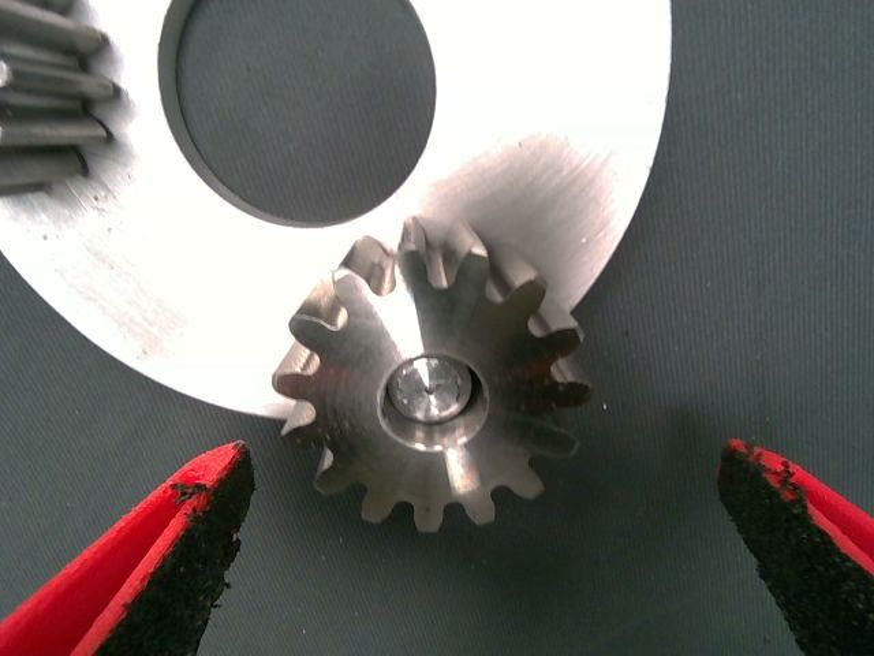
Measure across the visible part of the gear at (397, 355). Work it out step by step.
True size ~ 4.6 cm
Edge pixels: (315, 290), (529, 461)
Size in the image = sqrt((529 - 315)**2 + (461 - 290)**2) = 274 px
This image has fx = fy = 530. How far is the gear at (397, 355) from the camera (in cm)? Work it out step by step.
Depth = focal length * true size / size in the image = 530 * 4.6 / 274 = 8.9 cm
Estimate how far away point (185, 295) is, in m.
0.109
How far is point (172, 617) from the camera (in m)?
0.070
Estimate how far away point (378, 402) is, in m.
0.084
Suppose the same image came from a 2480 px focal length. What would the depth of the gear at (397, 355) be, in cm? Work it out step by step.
Depth = focal length * true size / size in the image = 2480 * 4.6 / 274 = 41.6 cm
